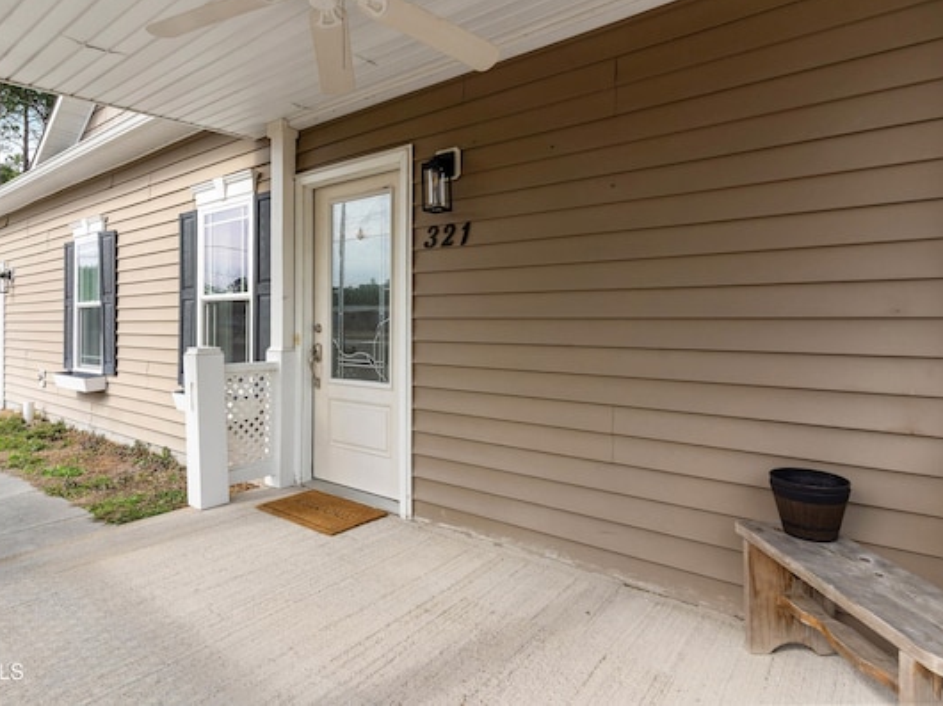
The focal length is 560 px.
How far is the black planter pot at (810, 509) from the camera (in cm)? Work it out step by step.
Edges: (771, 490), (851, 490)
Real size ≈ 26.5 cm
Size in pixels = 851 − 771 = 80 px
Distance from the camera = focal length × real size ÷ size in pixels = 560 × 26.5 ÷ 80 = 185.5 cm
